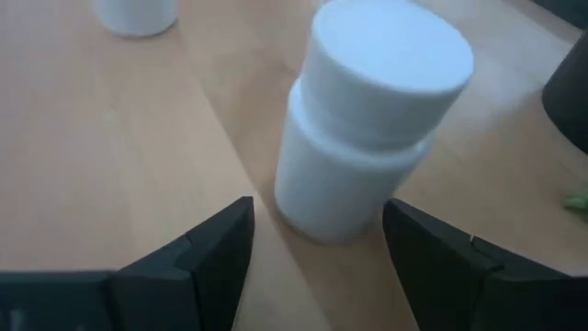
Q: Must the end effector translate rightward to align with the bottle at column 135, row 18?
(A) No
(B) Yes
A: (A)
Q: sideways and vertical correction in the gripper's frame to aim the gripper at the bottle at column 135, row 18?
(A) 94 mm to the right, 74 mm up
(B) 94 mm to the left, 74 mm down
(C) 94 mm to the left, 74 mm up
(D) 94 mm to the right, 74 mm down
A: (C)
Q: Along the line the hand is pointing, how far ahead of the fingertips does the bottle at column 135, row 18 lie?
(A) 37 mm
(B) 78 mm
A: (B)
